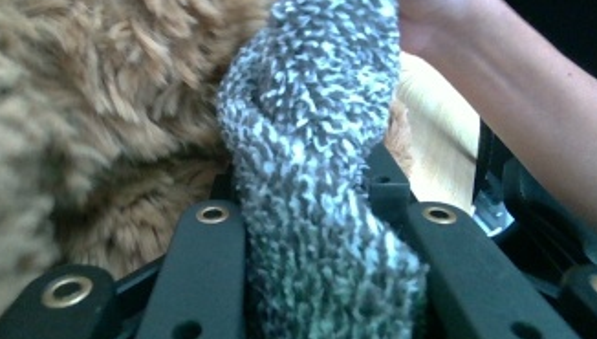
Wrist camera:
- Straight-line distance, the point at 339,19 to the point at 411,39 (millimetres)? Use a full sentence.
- The vector from the point at 339,19 to the point at 411,39 has a length of 178 mm.
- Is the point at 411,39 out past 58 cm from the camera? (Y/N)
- N
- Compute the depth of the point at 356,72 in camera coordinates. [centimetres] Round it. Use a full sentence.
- The estimated depth of the point at 356,72 from the camera is 9 cm.
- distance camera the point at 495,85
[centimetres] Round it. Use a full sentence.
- Measured from the camera, the point at 495,85 is 25 cm away.
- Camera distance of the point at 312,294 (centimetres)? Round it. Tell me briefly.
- The point at 312,294 is at a depth of 7 cm.
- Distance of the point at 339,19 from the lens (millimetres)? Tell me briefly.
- The point at 339,19 is at a depth of 85 mm.
